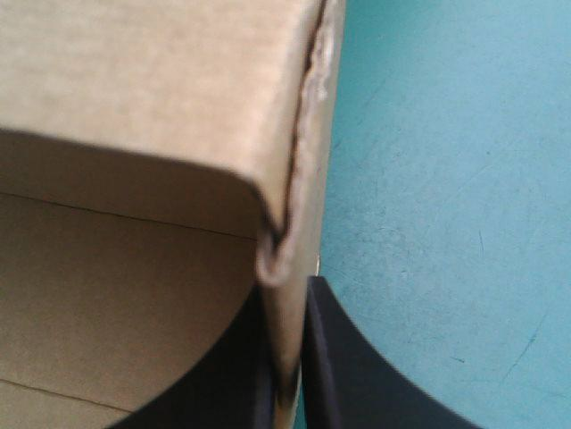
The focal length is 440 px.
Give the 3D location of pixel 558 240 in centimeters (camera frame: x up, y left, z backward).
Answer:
(-2.6, -14.9, -24.2)

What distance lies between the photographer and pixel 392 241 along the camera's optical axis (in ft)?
0.818

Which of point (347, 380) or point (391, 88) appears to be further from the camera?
point (391, 88)

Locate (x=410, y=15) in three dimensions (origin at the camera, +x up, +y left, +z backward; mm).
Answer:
(126, -89, -315)

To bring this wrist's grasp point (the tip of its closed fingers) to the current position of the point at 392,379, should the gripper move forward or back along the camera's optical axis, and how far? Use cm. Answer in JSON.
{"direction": "back", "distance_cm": 4.8}

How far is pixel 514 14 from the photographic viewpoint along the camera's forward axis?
1.011 ft

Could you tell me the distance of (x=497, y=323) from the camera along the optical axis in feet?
0.747

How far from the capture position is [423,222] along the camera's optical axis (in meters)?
0.253

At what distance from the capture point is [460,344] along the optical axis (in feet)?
0.739

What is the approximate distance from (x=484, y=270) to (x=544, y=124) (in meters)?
0.103

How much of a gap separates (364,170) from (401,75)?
7.5 cm

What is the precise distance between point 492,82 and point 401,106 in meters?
0.061

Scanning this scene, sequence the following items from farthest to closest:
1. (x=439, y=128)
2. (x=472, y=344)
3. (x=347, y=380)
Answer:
(x=439, y=128), (x=472, y=344), (x=347, y=380)

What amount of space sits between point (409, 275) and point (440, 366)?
0.154 feet

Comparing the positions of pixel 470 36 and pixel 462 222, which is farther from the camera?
pixel 470 36

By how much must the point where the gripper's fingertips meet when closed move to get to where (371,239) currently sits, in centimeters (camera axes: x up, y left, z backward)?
(0.6, -4.8, -12.9)

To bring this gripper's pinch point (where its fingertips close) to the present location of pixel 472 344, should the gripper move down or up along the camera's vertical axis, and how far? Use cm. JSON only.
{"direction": "down", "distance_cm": 4.4}

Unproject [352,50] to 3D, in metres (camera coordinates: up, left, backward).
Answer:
(0.099, -0.047, -0.306)

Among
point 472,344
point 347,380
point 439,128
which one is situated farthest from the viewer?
point 439,128

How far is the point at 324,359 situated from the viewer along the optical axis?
0.080 metres

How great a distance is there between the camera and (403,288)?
239mm

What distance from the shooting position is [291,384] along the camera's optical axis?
0.338 ft

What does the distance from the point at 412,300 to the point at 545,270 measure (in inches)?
2.85

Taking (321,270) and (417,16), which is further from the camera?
(417,16)

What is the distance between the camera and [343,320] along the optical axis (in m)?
0.096

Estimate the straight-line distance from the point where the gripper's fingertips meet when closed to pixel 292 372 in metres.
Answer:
0.023
